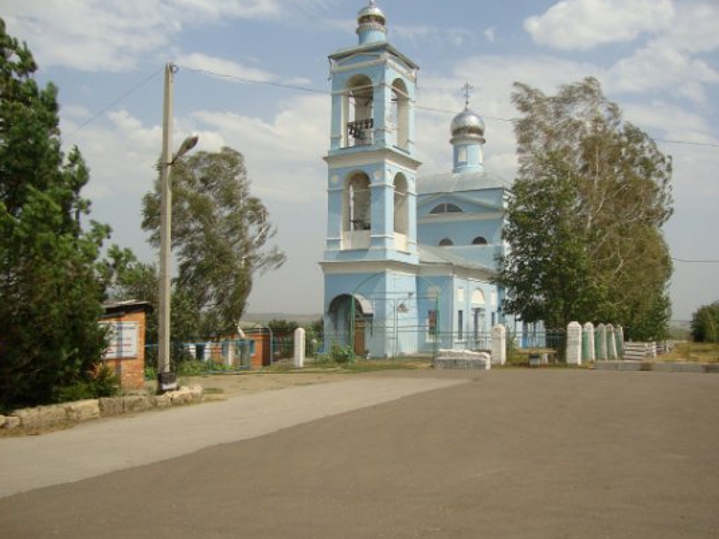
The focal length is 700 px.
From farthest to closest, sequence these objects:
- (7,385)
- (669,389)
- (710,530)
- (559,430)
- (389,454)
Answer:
(669,389)
(7,385)
(559,430)
(389,454)
(710,530)

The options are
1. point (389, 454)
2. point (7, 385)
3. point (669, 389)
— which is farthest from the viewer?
point (669, 389)

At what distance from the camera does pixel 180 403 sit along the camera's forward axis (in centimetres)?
1299

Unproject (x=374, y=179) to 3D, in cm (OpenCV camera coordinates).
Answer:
(64, -384, 2984)

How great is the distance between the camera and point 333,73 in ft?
100

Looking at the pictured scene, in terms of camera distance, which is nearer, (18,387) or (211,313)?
(18,387)

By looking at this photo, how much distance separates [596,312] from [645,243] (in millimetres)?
6168

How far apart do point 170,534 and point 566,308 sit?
22.2 metres

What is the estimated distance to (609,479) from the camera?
6260mm

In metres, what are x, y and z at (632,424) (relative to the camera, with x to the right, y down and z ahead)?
(3.69, 2.09, 9.38)

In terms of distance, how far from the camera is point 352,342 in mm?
26005

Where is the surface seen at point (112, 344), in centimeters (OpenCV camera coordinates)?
(-539, 164, 1535)

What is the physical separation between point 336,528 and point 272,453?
2954 mm

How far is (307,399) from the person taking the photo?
13.1 metres

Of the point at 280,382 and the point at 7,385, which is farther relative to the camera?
the point at 280,382

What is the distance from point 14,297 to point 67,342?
4.27 ft

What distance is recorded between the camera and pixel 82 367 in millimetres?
11970

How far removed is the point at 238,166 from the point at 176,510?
2729 centimetres

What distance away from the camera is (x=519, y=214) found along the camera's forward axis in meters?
25.8

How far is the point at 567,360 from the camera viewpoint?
23.3m

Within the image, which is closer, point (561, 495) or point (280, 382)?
point (561, 495)

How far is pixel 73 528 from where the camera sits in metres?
5.17

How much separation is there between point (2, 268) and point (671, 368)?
18133 mm
